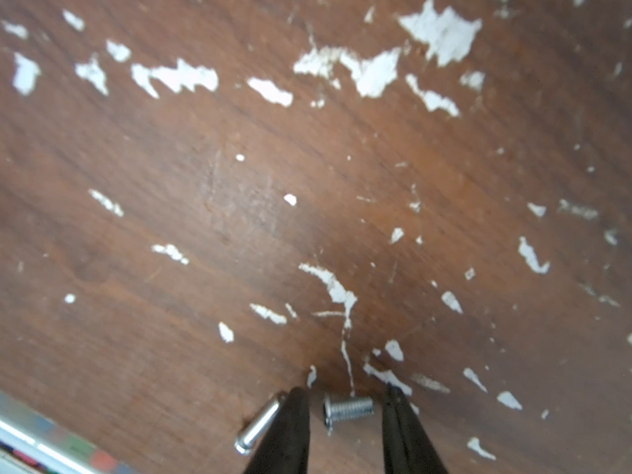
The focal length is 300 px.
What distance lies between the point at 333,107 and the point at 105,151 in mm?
62

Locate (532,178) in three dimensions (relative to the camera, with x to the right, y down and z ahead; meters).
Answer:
(0.053, -0.013, 0.069)

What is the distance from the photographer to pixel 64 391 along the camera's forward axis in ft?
0.385

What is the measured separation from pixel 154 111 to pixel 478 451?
0.447ft

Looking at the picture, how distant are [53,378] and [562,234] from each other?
0.169 metres

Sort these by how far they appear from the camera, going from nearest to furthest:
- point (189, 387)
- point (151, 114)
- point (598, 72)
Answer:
point (598, 72) → point (151, 114) → point (189, 387)

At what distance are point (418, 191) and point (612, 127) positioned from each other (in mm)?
45

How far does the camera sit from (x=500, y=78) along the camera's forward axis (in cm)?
6.4

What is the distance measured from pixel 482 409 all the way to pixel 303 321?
63 millimetres

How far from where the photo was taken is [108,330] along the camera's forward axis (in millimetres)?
105

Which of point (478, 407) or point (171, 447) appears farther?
point (171, 447)

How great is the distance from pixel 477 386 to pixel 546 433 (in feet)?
0.093

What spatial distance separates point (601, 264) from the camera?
0.072 metres

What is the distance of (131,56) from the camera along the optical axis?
3.04 inches

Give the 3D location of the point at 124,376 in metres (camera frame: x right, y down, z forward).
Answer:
(-0.065, 0.045, 0.110)

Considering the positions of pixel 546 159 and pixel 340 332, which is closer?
pixel 546 159

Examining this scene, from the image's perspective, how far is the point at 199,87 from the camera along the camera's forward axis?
0.251 ft

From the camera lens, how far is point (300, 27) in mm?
68

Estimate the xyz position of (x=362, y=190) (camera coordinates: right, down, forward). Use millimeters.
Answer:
(13, -11, 77)

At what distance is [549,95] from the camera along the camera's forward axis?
0.063 metres

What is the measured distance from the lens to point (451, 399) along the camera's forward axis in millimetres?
91

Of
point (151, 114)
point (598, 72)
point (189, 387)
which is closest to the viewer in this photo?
point (598, 72)

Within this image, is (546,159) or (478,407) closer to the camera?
(546,159)
